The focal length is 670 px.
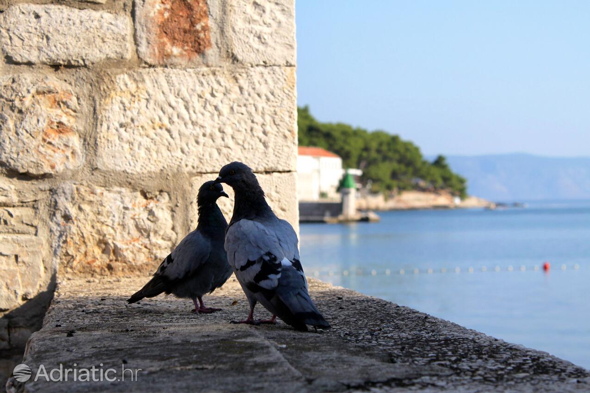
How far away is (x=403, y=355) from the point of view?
73.8 inches

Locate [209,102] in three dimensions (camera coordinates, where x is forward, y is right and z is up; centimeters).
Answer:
(350, -45, 49)

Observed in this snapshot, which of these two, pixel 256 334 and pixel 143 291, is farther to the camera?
pixel 143 291

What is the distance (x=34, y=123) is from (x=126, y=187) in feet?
1.77

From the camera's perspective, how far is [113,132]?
3.38 m

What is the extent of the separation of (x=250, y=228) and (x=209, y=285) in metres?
0.48

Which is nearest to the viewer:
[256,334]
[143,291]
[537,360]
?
[537,360]

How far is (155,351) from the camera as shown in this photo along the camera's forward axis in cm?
191

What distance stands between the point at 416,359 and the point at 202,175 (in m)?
1.94

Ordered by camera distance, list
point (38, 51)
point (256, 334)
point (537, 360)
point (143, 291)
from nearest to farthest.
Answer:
point (537, 360)
point (256, 334)
point (143, 291)
point (38, 51)

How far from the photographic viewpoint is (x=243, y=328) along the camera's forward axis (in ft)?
7.57

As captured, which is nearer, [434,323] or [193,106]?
[434,323]

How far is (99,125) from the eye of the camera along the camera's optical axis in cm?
337

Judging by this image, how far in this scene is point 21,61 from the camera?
10.8 feet

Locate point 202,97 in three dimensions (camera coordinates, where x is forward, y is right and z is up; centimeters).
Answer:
(349, -48, 52)

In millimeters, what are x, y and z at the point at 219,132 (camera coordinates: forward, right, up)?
(3518, -400, 338)

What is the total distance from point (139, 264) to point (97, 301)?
602 mm

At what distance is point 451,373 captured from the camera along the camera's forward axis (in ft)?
5.50

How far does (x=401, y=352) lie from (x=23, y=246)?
7.05 feet

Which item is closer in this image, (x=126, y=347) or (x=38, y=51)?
(x=126, y=347)

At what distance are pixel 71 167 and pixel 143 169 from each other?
348mm

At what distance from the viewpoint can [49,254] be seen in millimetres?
3338

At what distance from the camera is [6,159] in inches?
128
